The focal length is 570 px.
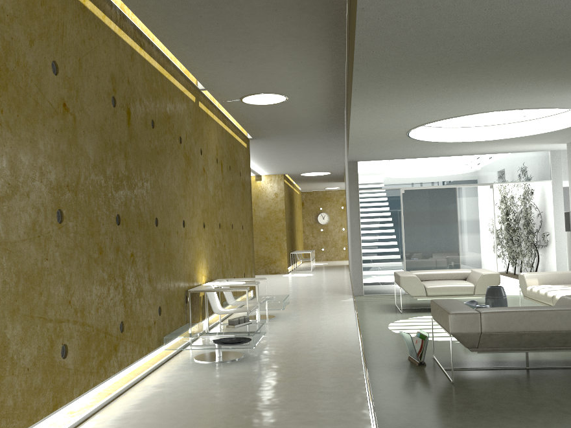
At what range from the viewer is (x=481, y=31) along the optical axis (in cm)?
428

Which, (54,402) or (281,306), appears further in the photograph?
(281,306)

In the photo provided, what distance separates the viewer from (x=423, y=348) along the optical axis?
17.5 feet

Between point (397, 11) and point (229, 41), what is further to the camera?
point (229, 41)

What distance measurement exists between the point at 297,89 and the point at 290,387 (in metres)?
4.63

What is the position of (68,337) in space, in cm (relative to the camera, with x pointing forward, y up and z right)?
(385, -84, -147)

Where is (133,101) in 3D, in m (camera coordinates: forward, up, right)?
(5.31, 1.04, -1.41)

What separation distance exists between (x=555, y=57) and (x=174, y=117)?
3.96 meters

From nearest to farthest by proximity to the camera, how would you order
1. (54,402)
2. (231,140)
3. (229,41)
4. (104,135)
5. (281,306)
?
(54,402), (104,135), (229,41), (281,306), (231,140)

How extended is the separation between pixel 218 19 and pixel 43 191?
2581 millimetres

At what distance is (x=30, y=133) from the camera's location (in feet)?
11.5

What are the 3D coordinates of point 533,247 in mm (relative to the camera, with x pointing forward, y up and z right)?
(11815, -690, 5068)

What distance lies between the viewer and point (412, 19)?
396cm

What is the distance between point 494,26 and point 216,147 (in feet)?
17.3

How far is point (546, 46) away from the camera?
15.5 feet

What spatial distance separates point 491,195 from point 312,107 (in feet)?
14.2

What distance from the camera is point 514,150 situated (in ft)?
36.3

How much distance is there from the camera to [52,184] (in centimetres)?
374

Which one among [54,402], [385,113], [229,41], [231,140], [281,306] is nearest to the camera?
[54,402]

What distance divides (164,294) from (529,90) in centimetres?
444

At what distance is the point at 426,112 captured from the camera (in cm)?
715

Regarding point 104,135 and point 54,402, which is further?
point 104,135

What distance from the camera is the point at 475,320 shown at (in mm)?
4641
